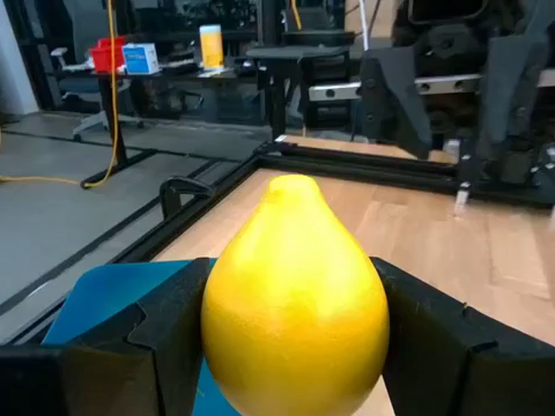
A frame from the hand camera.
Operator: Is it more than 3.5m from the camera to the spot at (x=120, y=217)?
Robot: No
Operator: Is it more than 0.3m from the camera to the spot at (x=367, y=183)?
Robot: Yes
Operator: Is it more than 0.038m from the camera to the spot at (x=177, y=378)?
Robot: Yes
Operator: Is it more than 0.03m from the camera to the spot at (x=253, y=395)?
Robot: Yes
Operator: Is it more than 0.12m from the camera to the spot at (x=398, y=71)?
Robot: Yes
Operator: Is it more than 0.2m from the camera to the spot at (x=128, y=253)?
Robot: Yes
